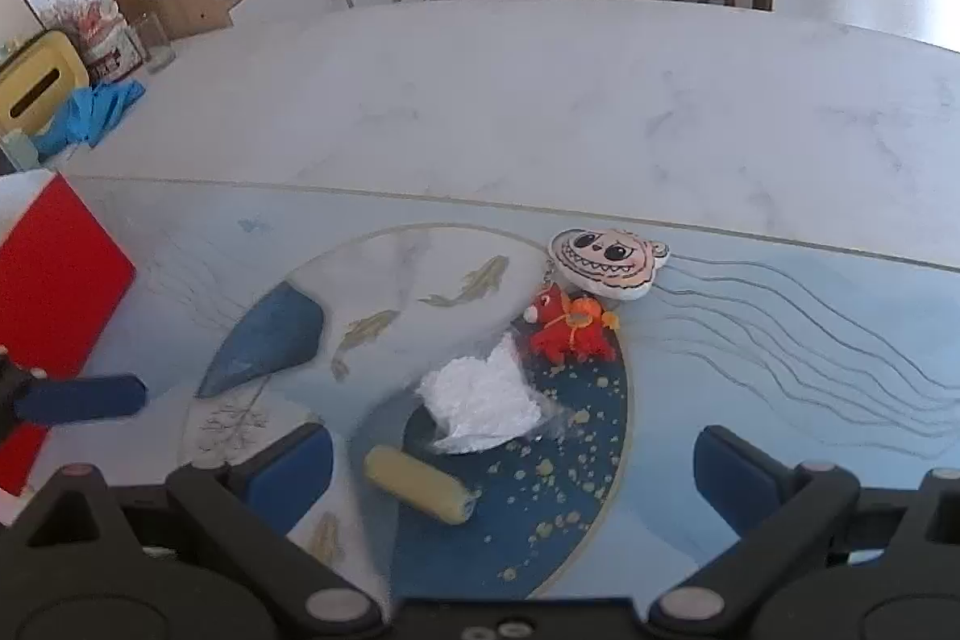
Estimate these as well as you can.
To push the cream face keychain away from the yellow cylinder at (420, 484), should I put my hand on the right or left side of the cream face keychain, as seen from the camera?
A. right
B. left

B. left

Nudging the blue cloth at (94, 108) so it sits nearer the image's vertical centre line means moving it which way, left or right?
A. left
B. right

B. right

